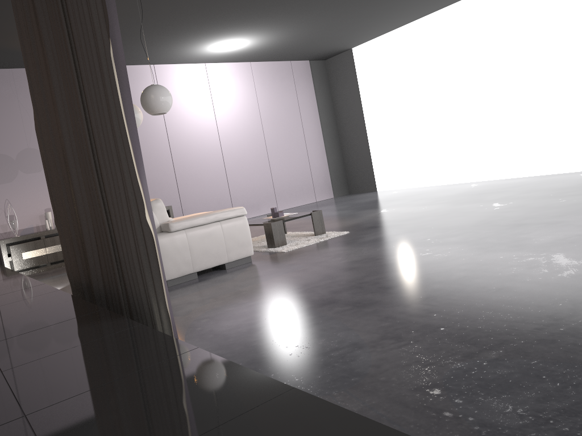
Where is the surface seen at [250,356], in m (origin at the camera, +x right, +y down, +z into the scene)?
(-0.18, 0.74, 2.27)

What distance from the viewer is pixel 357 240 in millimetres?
4866

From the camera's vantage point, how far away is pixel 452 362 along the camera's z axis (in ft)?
6.03

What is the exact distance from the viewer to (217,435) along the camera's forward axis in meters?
1.02

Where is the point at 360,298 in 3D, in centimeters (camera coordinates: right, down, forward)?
(39, 60, 287)

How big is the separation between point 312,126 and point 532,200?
596 cm

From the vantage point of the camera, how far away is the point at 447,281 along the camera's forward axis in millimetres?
2900

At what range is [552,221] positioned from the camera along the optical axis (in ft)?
13.4

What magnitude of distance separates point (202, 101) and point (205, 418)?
28.0ft

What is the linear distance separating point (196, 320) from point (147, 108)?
2523 mm

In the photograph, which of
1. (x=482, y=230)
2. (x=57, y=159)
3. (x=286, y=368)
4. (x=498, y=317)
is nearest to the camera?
(x=286, y=368)

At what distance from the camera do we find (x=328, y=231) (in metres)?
5.74

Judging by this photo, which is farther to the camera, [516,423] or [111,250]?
[111,250]

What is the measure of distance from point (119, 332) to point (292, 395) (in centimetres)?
106

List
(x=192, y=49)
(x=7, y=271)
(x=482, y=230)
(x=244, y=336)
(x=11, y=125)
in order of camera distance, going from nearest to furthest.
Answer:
1. (x=244, y=336)
2. (x=482, y=230)
3. (x=7, y=271)
4. (x=11, y=125)
5. (x=192, y=49)

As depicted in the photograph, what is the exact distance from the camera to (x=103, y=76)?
2.26 m

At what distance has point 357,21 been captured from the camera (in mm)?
8388

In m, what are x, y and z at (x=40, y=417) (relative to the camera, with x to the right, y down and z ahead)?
(-0.63, 0.57, 1.27)

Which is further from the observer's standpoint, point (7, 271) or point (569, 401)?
point (7, 271)

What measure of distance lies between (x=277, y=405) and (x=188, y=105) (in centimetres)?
842

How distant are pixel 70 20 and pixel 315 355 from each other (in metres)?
2.06

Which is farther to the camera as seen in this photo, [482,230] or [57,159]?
[482,230]

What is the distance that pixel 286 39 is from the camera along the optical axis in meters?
8.68
